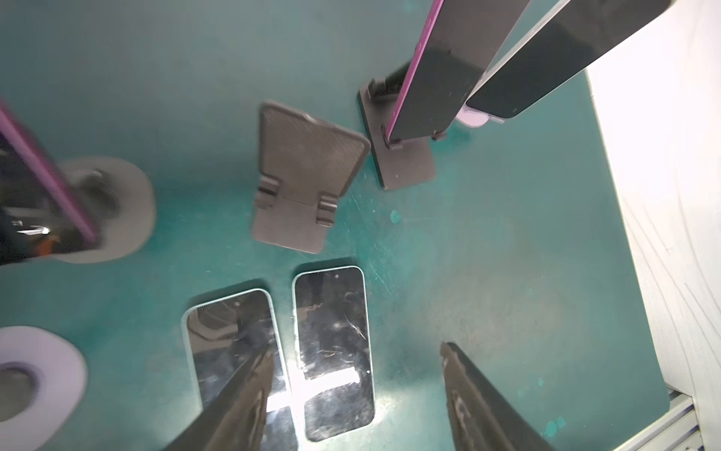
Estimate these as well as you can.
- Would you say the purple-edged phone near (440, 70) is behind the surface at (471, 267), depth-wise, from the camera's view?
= no
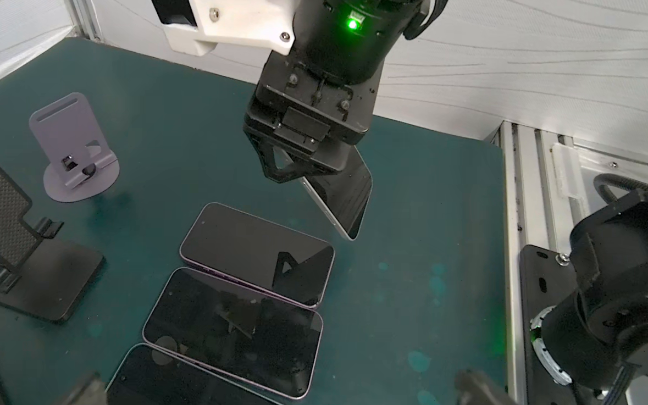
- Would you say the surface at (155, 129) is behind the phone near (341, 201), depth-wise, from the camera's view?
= yes
